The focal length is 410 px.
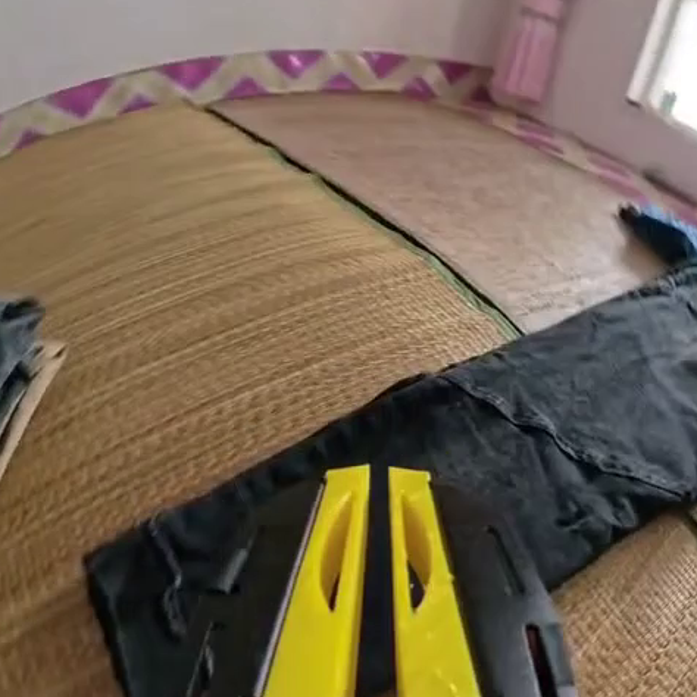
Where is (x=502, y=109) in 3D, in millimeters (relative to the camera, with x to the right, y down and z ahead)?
(1011, -1747, 2632)

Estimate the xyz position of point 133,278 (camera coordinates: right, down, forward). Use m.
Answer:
(-0.335, -0.124, 0.614)

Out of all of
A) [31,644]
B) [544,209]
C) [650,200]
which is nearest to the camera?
[31,644]

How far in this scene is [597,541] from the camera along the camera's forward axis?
318 millimetres

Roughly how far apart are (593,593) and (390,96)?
8.671 feet

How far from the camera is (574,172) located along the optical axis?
1498mm

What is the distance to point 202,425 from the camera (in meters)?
0.406

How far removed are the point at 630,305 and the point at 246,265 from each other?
65.8cm

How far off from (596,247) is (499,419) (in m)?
0.737

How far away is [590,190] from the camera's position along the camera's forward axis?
1.340 meters

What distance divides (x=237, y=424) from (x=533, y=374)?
1.153ft

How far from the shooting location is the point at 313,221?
2.543ft

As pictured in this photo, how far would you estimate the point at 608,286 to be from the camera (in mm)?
755

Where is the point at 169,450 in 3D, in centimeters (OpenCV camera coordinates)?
(-17.9, 9.3, 38.2)

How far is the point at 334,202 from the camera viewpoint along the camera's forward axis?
0.859 metres

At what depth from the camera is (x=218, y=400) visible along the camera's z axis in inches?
17.15

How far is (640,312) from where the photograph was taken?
639 mm

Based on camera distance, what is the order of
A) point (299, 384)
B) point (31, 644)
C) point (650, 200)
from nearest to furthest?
1. point (31, 644)
2. point (299, 384)
3. point (650, 200)

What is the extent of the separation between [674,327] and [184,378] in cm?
80.4

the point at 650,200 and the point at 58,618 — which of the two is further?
the point at 650,200

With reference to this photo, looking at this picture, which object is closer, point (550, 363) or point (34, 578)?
point (34, 578)

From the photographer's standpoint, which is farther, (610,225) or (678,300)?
(610,225)

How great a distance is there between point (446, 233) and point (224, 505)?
67.2 centimetres
